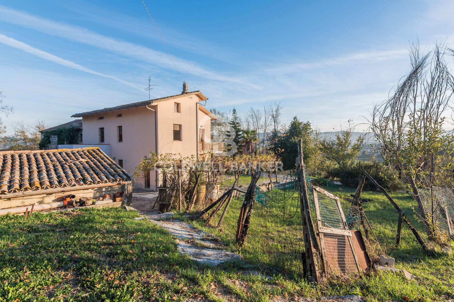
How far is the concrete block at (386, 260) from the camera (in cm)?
422.7
